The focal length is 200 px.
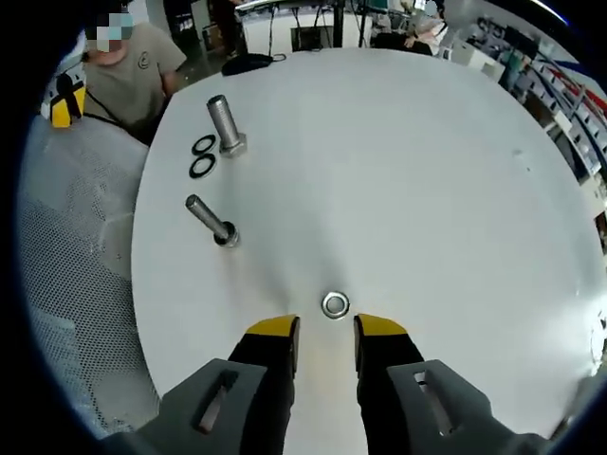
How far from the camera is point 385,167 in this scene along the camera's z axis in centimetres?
18.1

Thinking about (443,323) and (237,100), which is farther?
(237,100)

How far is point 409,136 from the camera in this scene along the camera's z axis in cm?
20.2

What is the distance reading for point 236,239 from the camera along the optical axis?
0.468 ft

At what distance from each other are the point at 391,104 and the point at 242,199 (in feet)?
0.770

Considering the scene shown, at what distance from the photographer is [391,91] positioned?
0.251 metres

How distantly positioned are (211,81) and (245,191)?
0.362 metres

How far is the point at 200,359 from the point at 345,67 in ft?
1.548

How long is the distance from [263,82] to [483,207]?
0.371m

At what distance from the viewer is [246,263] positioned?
0.474ft

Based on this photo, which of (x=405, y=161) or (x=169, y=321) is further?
(x=405, y=161)

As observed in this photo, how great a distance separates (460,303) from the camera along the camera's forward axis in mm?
126

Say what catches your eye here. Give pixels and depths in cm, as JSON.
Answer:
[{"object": "loose washer", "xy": [193, 173], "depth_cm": 18.3}, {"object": "thin stud", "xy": [211, 220], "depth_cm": 11.3}]

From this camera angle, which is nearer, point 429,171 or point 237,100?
point 429,171

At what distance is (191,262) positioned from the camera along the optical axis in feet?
0.474

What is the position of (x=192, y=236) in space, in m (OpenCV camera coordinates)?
(-0.113, 0.008, 0.154)

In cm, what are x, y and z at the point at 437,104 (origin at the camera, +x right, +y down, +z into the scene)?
(20.0, -20.5, 24.4)

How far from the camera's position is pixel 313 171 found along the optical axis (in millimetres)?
179
